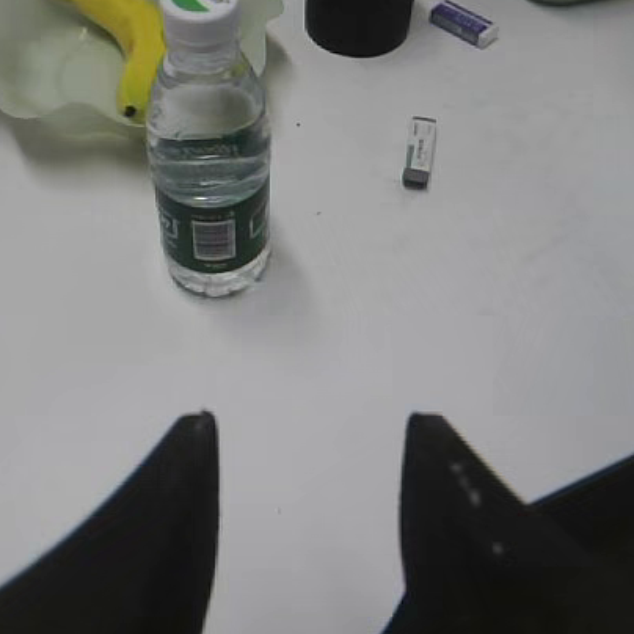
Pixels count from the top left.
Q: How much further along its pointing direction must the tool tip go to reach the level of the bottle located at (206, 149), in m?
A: 0.231 meters
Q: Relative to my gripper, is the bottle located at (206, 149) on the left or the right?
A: left
